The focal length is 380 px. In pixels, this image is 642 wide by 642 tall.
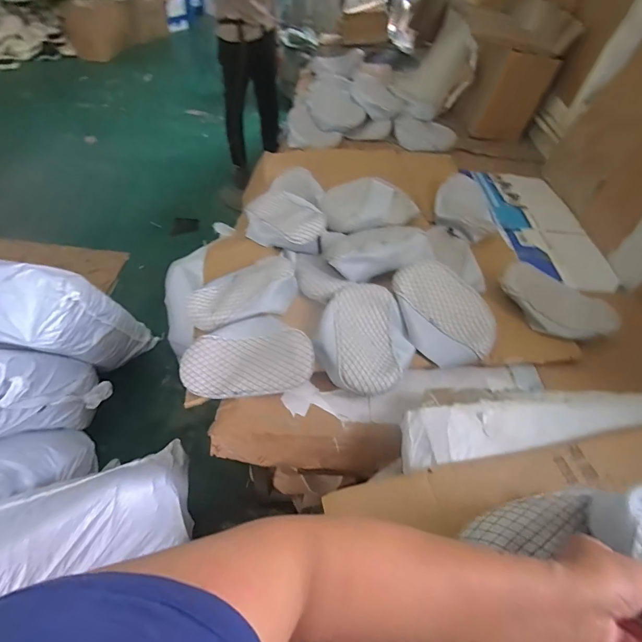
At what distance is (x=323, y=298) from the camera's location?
0.996 metres

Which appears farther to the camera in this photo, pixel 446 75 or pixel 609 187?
pixel 446 75

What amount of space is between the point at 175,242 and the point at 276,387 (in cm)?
181.3

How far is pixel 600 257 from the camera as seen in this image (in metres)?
1.247

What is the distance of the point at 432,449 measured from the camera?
70.9 centimetres

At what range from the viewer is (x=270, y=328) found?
89.6cm

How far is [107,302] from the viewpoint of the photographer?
1.429m

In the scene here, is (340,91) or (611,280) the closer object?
(611,280)

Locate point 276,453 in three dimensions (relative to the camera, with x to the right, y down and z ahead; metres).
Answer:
(-0.095, 0.286, 0.823)

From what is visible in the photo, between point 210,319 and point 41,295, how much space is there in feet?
1.864

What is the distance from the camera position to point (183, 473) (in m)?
1.028

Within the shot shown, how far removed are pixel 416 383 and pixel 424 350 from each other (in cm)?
11.6

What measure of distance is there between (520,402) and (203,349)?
0.713 metres

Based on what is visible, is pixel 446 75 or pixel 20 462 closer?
pixel 20 462

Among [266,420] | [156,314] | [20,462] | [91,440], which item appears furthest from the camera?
[156,314]

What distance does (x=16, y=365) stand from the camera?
1.117 meters

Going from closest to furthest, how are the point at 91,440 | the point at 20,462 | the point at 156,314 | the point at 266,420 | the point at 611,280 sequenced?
the point at 266,420 → the point at 20,462 → the point at 611,280 → the point at 91,440 → the point at 156,314

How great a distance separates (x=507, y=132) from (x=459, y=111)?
0.284m

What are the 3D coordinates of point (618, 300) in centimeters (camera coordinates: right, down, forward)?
(91.9, -6.4, 118.3)

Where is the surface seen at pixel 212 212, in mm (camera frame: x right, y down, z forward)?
(-675, -675, 2374)

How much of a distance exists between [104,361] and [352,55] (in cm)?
205.8

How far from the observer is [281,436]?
0.828 meters

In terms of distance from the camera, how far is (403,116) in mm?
1748
